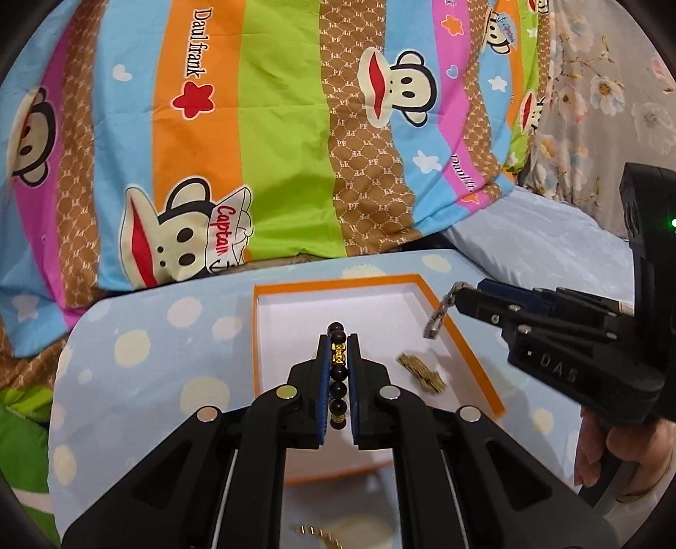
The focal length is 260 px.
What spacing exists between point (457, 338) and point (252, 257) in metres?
0.289

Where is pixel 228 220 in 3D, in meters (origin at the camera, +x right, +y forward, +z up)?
(-0.160, 0.354, 0.079)

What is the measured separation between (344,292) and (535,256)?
38.6 cm

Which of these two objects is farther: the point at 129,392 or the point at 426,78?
the point at 426,78

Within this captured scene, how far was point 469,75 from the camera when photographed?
0.485 m

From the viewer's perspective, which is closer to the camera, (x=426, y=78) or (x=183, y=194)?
(x=183, y=194)

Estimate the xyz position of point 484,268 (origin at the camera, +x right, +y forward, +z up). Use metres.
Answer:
(0.255, 0.399, 0.010)

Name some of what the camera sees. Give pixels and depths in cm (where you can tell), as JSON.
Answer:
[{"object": "black bead bracelet", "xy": [338, 380]}, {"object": "orange tray", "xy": [254, 338], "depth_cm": 23.6}, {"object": "gold bangle", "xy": [313, 530]}, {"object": "watch strap", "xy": [442, 315]}]

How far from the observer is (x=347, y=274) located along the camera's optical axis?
1.186 ft

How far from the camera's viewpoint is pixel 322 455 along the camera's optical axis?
17.1 cm

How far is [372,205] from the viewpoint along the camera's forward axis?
0.407 m

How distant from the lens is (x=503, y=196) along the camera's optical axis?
625mm

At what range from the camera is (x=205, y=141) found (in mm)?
301

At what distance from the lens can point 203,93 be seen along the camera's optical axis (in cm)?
28.0

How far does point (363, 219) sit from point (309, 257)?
0.369 ft

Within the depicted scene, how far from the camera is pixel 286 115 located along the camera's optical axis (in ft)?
1.146

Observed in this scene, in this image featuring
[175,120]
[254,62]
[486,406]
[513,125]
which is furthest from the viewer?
[513,125]

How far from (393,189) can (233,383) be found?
0.394m
